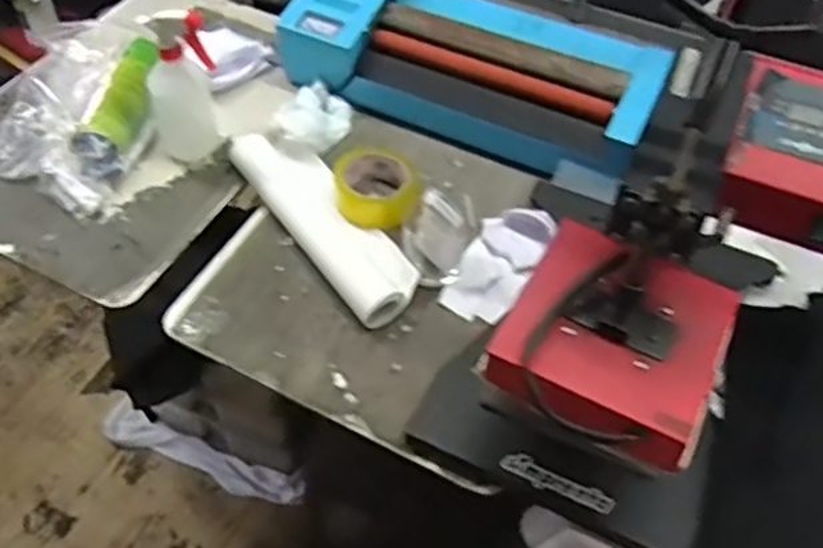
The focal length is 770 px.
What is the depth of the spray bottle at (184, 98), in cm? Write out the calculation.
Edges: (156, 13), (196, 167)
Real size ~ 19.7 cm
Apparent size = sqrt((196 - 156)**2 + (167 - 13)**2) = 159 px
Distance from the camera = focal length * real size / apparent size = 770 * 19.7 / 159 = 95.4 cm
